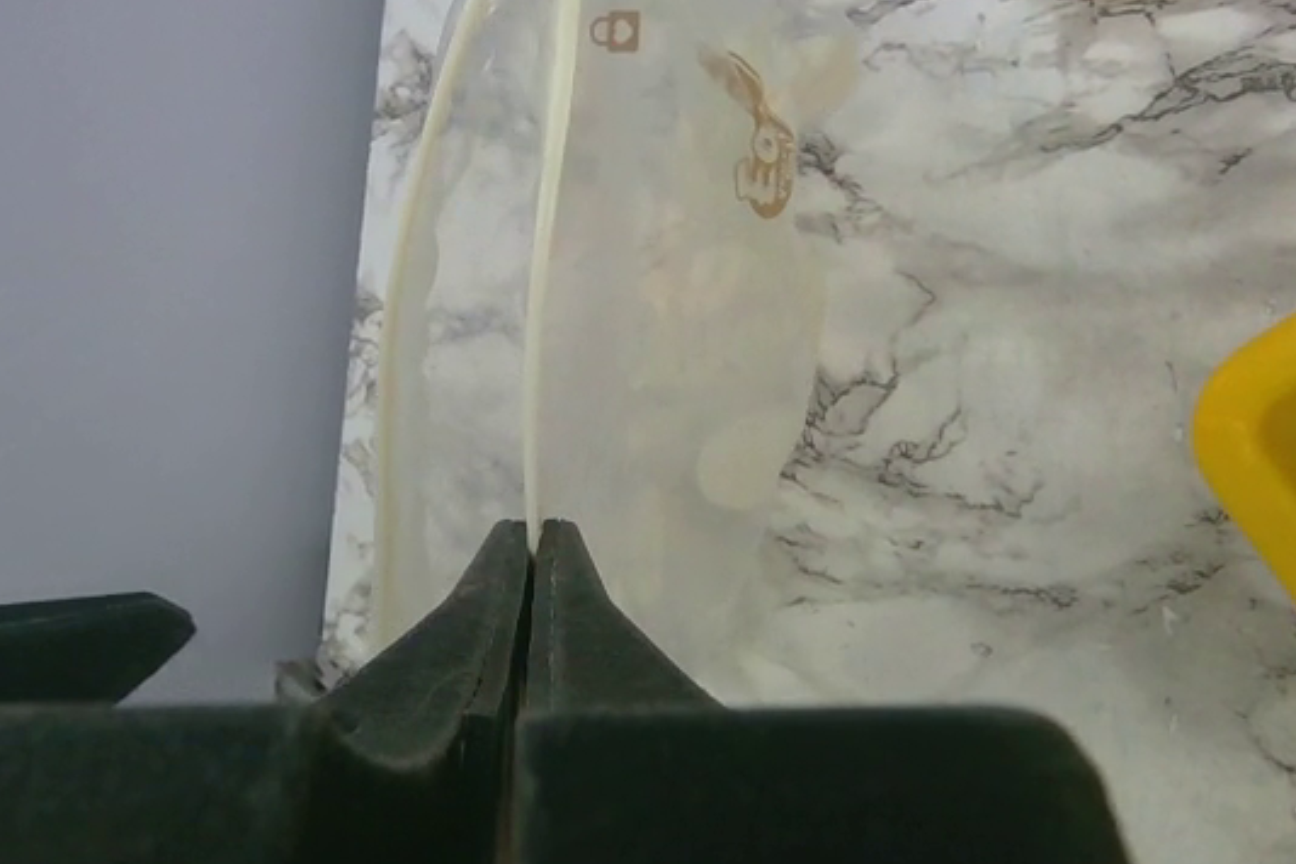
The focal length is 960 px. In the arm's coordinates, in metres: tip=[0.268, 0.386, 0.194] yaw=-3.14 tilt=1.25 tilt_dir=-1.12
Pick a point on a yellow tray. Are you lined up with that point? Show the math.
Yellow tray: at (1270, 421)
Where the gripper would land if it went straight down: (1072, 547)
Offset right in the image ≈ 0.066 m
Offset up in the image ≈ 0.021 m
Image right, in the arm's axes = (cos(yaw), sin(yaw)) = (cos(-3.14), sin(-3.14)) = (-1.000, -0.002)
Image up, in the arm's axes = (-sin(yaw), cos(yaw)) = (0.002, -1.000)
Move = offset right × image right + offset up × image up = 0.066 × (-1.000, -0.002) + 0.021 × (0.002, -1.000) = (-0.066, -0.021) m
New position = tip + move = (0.268, 0.386) + (-0.066, -0.021) = (0.202, 0.365) m
Length of the move = √((-0.066)² + (-0.021)²) = 0.069 m
Lined up (within 0.02 m)? 0.069 ≥ 0.02, so no
